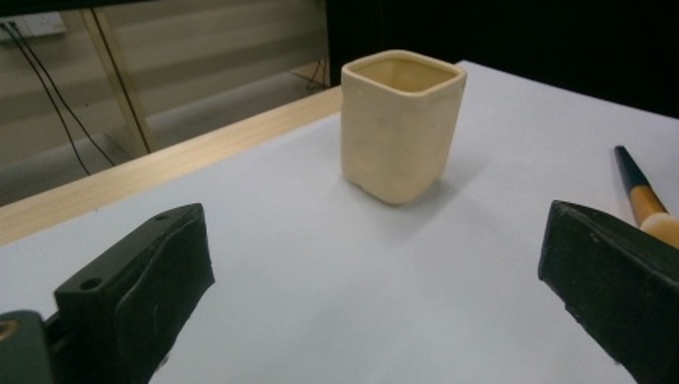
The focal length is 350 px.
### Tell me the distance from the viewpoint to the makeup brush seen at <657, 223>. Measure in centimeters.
26.8 cm

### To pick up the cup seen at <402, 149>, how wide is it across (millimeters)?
96 mm

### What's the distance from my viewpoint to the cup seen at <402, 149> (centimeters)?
26.9 cm

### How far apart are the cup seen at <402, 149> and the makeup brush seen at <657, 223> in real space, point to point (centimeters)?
20.6 cm

